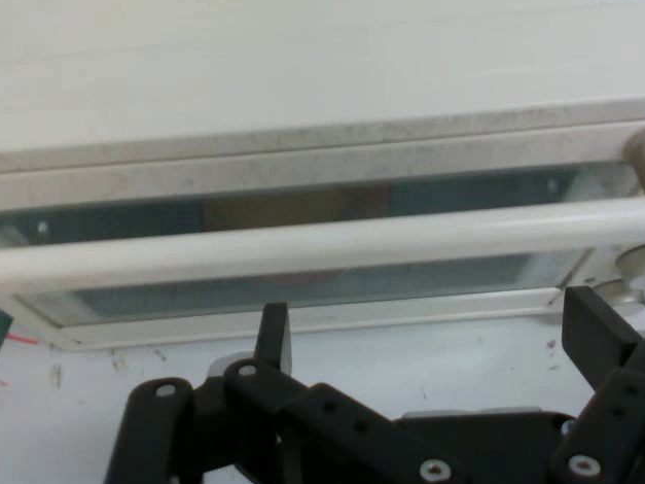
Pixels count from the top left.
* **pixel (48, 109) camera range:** 11.4 in
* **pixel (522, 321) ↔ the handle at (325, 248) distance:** 12.2 in
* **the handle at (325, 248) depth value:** 10.8 in
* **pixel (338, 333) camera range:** 21.1 in
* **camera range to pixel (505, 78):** 11.0 in
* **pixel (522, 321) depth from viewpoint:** 20.8 in
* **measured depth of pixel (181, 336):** 20.4 in
